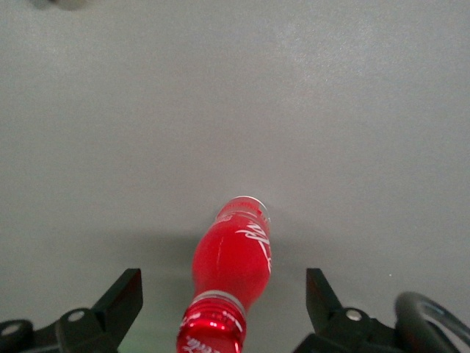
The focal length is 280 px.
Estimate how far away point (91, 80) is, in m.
0.285
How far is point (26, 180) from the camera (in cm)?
30.3
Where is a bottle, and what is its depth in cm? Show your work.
Position in the image: (232, 255)
Edge pixels: (192, 270), (266, 285)
Apparent size = sqrt((266 - 192)^2 + (285 - 270)^2) = 76 px
Real size ≈ 4.0 cm
Depth = focal length * real size / apparent size = 280 * 4.0 / 76 = 14.7 cm
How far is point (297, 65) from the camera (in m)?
0.271
